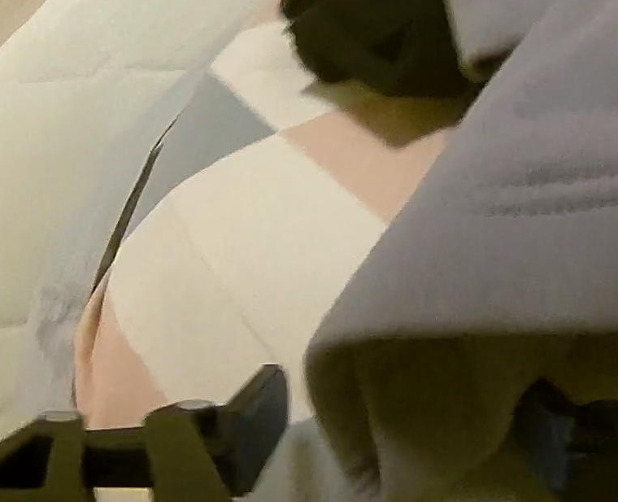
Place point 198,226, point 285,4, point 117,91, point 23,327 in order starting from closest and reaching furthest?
1. point 198,226
2. point 285,4
3. point 23,327
4. point 117,91

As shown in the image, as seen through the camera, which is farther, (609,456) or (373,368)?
(373,368)

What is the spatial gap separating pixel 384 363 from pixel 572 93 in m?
0.07

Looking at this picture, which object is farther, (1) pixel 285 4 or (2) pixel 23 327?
(2) pixel 23 327

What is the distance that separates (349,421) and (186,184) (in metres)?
0.17

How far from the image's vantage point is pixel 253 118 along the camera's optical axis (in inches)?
10.86

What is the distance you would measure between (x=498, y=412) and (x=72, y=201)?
1.059ft

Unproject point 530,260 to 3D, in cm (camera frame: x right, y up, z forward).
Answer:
(4.0, -0.2, 10.6)

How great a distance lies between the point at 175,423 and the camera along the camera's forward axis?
0.324ft

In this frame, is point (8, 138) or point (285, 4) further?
point (8, 138)

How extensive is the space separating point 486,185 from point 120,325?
0.21 meters

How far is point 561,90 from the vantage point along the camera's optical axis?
0.377 ft

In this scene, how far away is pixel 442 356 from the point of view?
0.412 ft

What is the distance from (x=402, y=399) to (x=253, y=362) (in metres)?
0.10

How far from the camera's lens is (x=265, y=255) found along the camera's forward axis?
0.757 ft

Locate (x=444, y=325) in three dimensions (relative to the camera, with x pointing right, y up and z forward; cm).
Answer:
(2.5, -1.4, 11.2)

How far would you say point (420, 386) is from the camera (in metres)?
0.13

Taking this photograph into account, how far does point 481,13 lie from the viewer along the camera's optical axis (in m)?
0.16

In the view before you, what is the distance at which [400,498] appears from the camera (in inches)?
5.65

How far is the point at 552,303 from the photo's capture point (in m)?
0.10

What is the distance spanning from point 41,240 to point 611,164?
349 millimetres

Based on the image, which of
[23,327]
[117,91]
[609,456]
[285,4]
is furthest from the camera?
[117,91]

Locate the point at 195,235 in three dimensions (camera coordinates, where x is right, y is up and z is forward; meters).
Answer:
(-0.049, 0.006, 0.259)
